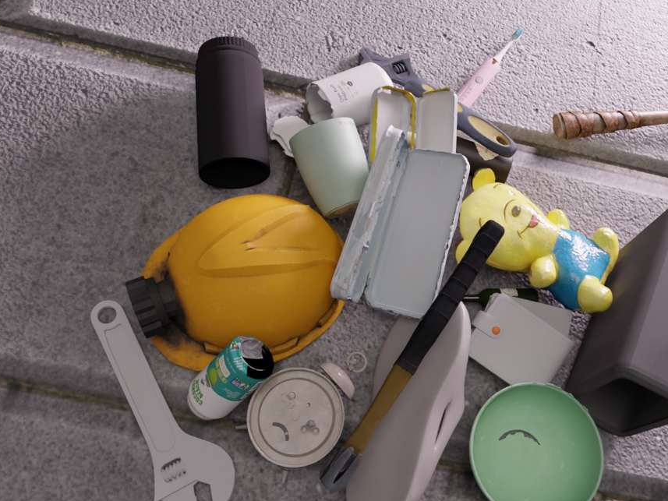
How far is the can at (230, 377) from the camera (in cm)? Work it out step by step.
Edges: (193, 414), (265, 345)
True size ≈ 10.7 cm
Size in the image = √((265 − 193)² + (414 − 345)²) = 100 px
Focal length ≈ 720 px
Depth = focal length × true size ÷ size in the image = 720 × 10.7 ÷ 100 = 77.0 cm
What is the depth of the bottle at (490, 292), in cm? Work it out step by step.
Edges: (462, 300), (538, 292)
True size ≈ 9.6 cm
Size in the image = √((538 − 462)² + (300 − 292)²) = 76 px
Depth = focal length × true size ÷ size in the image = 720 × 9.6 ÷ 76 = 90.9 cm
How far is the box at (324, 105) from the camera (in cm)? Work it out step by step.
Edges: (269, 135), (391, 80)
True size ≈ 17.7 cm
Size in the image = √((391 − 269)² + (135 − 80)²) = 134 px
Depth = focal length × true size ÷ size in the image = 720 × 17.7 ÷ 134 = 95.1 cm
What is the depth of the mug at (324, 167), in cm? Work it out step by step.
Edges: (318, 122), (350, 213)
True size ≈ 11.9 cm
Size in the image = √((350 − 318)² + (213 − 122)²) = 96 px
Depth = focal length × true size ÷ size in the image = 720 × 11.9 ÷ 96 = 89.2 cm
